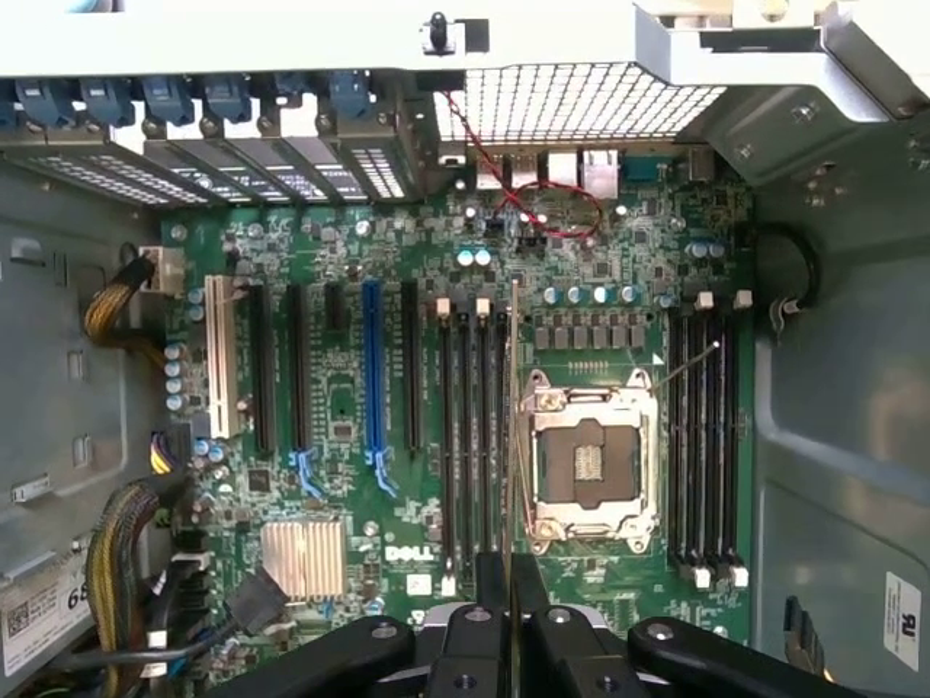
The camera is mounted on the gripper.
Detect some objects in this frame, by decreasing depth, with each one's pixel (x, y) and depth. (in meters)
1. black memory slot: [467, 467]; 0.318 m
2. green motherboard: [352, 374]; 0.318 m
3. black memory slot: [673, 391]; 0.316 m
4. black memory slot: [714, 423]; 0.314 m
5. black memory slot: [262, 341]; 0.314 m
6. black memory slot: [445, 342]; 0.313 m
7. black memory slot: [483, 329]; 0.312 m
8. black memory slot: [730, 339]; 0.312 m
9. black memory slot: [696, 323]; 0.312 m
10. black expansion slot: [297, 301]; 0.310 m
11. black memory slot: [410, 313]; 0.309 m
12. blue expansion slot: [372, 320]; 0.309 m
13. white expansion slot: [221, 359]; 0.304 m
14. black yellow cable bundle: [102, 316]; 0.247 m
15. blue plastic latch: [48, 103]; 0.191 m
16. blue plastic latch: [108, 101]; 0.189 m
17. blue plastic latch: [227, 96]; 0.188 m
18. blue plastic latch: [167, 98]; 0.188 m
19. blue plastic latch: [349, 90]; 0.188 m

